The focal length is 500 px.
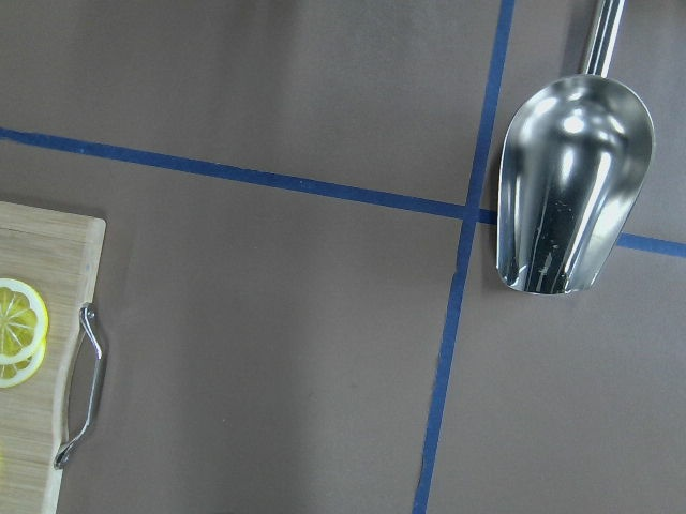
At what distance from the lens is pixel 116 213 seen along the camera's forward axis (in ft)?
1.19

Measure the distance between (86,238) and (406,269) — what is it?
22.9 cm

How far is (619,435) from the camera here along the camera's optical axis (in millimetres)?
363

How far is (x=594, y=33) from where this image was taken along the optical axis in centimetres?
33.8

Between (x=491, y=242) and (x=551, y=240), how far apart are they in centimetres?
4.1

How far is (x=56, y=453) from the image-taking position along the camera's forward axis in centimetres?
35.0

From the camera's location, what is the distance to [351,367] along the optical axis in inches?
14.30

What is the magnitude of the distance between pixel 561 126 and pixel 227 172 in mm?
235

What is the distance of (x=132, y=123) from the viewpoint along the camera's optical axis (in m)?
0.36

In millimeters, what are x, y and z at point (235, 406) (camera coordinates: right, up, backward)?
(-80, -111, -363)

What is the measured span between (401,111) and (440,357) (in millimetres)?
183

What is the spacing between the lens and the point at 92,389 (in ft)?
1.18

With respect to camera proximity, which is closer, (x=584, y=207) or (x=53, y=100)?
(x=584, y=207)

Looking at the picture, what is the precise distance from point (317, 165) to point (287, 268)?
7.9 centimetres

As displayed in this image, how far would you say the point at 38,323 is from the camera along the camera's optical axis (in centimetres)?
34.1

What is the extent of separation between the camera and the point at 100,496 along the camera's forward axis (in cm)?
36.1

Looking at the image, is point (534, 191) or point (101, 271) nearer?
point (534, 191)

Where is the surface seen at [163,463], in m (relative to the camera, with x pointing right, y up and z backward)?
(-0.132, -0.152, -0.362)

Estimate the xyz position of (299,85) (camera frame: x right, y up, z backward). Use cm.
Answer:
(-3.3, 12.6, -36.5)

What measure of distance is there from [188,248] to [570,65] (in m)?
0.31

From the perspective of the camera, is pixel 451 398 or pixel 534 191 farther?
pixel 451 398
